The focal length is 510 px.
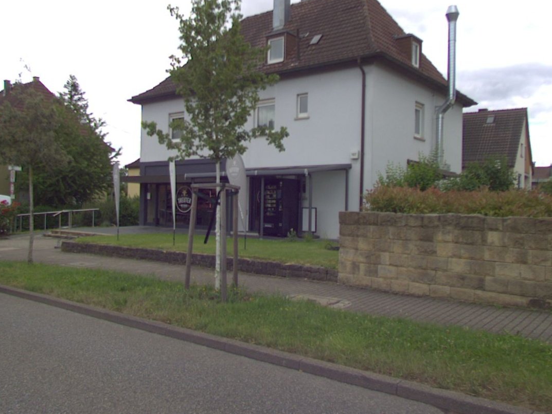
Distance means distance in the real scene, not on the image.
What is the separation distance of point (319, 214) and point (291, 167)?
2.15 meters

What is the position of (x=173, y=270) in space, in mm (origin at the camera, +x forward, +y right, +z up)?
(11617, -2369, -1423)

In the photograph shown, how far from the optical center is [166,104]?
2450cm

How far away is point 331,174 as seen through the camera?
752 inches

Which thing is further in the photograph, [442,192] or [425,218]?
[442,192]

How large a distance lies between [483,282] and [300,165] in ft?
39.8

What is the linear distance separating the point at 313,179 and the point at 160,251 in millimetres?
8340

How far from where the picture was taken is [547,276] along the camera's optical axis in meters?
7.79

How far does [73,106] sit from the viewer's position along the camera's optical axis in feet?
123

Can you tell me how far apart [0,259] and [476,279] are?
483 inches

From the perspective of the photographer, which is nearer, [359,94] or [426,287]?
[426,287]

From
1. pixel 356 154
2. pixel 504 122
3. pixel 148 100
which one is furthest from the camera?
pixel 504 122

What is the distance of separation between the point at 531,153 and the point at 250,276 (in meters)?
42.4

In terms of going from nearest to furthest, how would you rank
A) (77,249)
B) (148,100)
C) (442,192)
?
1. (442,192)
2. (77,249)
3. (148,100)

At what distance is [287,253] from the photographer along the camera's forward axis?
1200 cm

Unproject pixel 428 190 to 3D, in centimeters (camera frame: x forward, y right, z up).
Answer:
(1117, 320, 36)

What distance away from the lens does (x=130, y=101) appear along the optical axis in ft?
83.0

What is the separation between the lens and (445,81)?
25.4 m

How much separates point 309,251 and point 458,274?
4503 mm

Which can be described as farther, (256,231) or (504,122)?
(504,122)

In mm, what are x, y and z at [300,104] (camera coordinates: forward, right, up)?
(20116, 941, 3905)

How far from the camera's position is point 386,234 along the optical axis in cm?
921

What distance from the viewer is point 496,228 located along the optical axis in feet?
26.7
